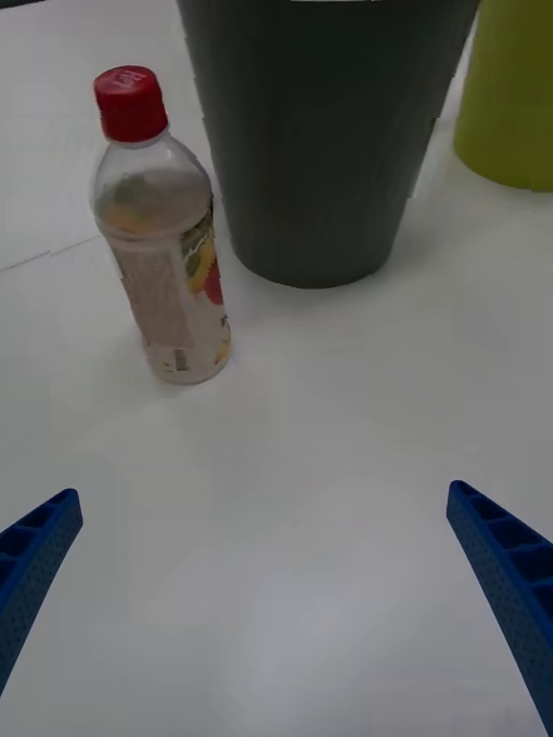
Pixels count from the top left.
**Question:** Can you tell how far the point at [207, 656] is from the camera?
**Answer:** 27.3 cm

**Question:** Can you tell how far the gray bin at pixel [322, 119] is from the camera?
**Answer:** 29.3 cm

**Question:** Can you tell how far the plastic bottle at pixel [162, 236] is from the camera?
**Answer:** 25.9 cm

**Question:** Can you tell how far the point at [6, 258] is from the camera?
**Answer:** 45.2 cm

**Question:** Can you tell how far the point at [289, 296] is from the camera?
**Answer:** 42.4 cm

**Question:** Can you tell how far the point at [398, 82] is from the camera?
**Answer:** 27.6 cm

